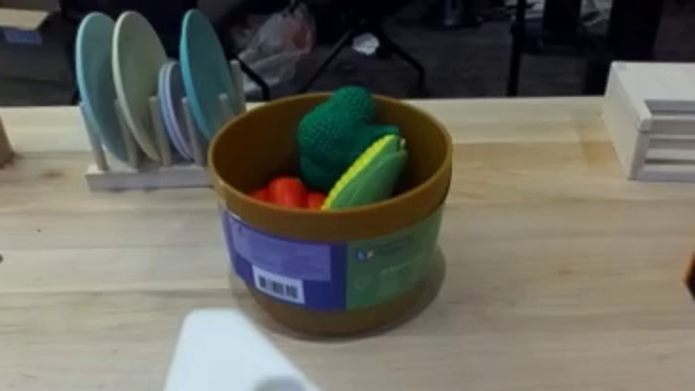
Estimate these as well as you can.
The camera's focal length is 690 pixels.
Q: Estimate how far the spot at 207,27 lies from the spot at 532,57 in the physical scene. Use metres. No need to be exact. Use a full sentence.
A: Measured point to point, the spot at 532,57 and the spot at 207,27 are 2.52m apart.
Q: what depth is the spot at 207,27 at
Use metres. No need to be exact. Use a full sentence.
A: The z-distance from the camera to the spot at 207,27 is 0.56m.
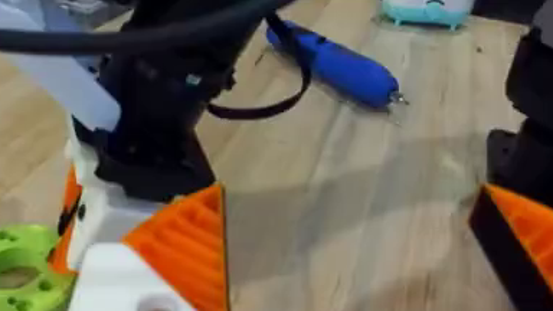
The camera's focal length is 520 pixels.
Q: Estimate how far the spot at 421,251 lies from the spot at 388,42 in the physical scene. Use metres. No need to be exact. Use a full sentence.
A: Measured point to point, the spot at 388,42 and the spot at 421,251 are 0.43m apart.
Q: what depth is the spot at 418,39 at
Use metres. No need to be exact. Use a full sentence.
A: The z-distance from the camera to the spot at 418,39 is 0.79m.
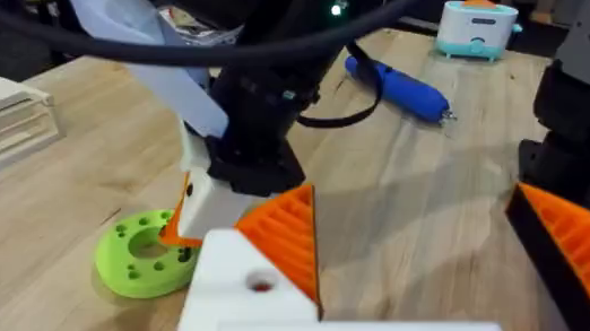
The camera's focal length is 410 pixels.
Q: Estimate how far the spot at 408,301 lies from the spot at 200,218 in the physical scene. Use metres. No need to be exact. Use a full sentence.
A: Measured point to point, the spot at 200,218 and the spot at 408,301 are 0.18m apart.
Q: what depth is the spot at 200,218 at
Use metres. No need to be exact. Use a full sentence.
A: The z-distance from the camera to the spot at 200,218 is 0.28m.
